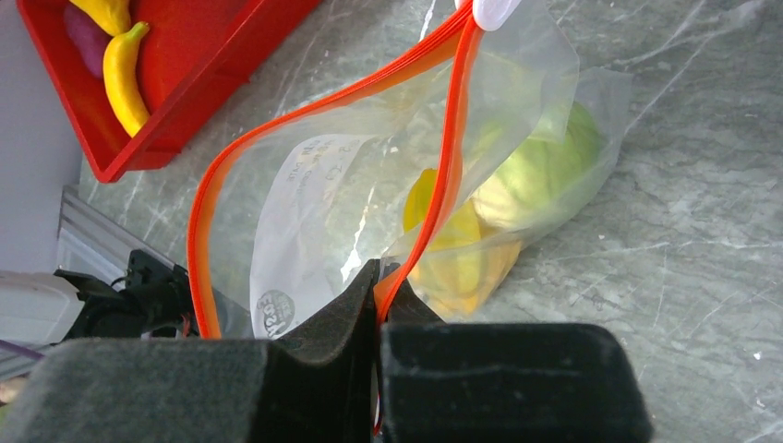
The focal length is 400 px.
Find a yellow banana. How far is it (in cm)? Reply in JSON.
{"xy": [121, 54], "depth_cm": 50.9}
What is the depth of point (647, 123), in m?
0.30
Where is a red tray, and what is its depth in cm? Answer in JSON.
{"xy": [186, 46], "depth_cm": 49.5}
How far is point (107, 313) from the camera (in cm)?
43.8
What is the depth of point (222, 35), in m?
0.37
